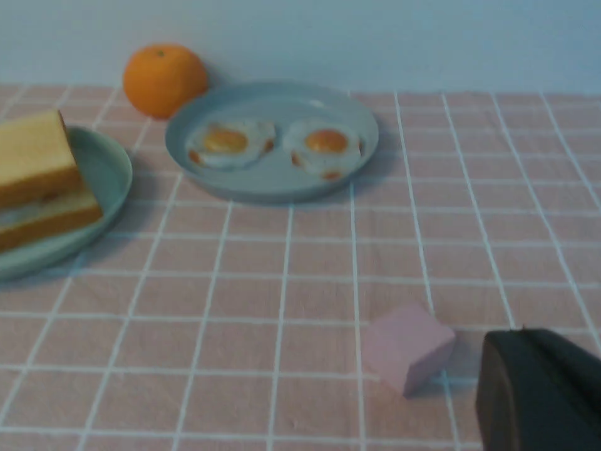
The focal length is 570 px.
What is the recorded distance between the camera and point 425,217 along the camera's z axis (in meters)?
0.442

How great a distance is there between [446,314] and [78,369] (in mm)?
226

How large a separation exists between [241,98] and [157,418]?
35.6 cm

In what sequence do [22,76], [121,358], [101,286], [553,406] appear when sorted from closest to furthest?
[553,406] → [121,358] → [101,286] → [22,76]

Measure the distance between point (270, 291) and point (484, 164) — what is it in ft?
0.779

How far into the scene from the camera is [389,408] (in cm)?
30.9

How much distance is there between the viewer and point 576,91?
0.597 metres

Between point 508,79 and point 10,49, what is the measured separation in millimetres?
515

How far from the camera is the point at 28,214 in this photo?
1.344 ft

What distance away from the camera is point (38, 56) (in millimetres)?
596

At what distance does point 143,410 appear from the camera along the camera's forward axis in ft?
1.006

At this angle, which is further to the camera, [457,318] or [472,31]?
[472,31]

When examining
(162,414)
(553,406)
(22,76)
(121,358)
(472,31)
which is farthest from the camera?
(22,76)

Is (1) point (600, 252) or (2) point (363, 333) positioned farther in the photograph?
(1) point (600, 252)

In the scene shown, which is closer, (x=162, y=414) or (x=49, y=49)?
(x=162, y=414)

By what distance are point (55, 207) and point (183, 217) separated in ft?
0.303

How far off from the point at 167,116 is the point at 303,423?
355 mm

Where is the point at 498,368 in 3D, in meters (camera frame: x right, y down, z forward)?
(0.033, 0.024, 0.096)

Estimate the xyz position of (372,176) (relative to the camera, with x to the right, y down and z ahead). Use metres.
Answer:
(0.061, -0.041, 0.485)

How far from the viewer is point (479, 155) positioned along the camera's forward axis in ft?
1.672

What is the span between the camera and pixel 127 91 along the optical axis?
54.9 cm

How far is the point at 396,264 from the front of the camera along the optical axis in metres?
0.400

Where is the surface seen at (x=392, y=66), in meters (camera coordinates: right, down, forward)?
(0.094, -0.163, 0.586)
